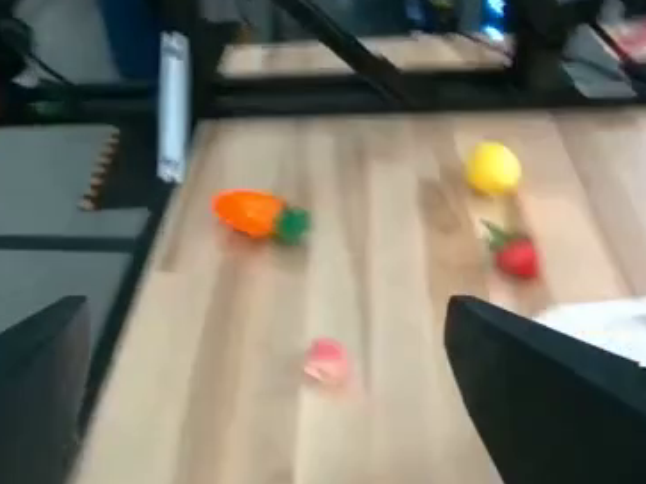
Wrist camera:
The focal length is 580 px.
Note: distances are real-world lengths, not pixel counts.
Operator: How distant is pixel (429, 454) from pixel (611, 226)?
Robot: 10.2 inches
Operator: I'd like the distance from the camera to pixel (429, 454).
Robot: 14.5 inches
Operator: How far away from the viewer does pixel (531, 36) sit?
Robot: 23.6 inches
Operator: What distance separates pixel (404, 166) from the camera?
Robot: 22.6 inches
